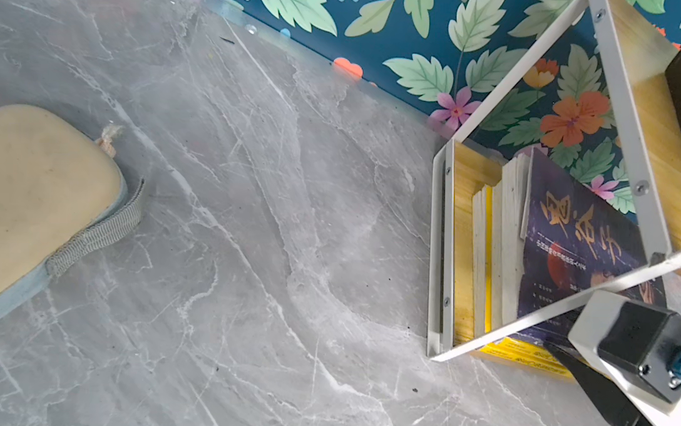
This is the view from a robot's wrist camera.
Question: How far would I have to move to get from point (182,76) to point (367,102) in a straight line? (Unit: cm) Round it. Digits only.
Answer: 17

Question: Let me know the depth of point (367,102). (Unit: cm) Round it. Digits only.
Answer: 44

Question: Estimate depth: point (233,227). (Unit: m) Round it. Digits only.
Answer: 0.32

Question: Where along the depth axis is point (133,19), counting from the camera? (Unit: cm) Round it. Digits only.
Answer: 37

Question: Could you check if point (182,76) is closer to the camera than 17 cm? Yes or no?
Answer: no

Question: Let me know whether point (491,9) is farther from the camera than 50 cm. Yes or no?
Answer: no

